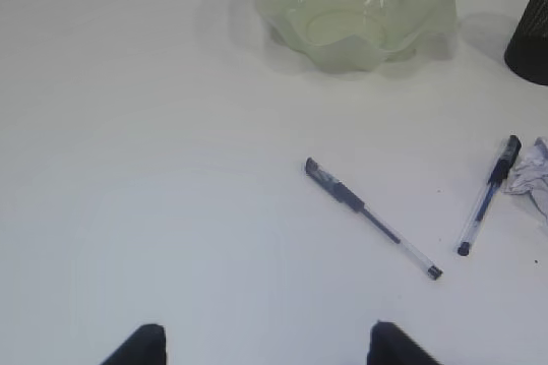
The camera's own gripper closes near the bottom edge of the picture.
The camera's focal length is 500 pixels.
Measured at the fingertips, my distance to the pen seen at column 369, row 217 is 31 centimeters.
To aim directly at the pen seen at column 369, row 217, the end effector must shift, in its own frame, down.
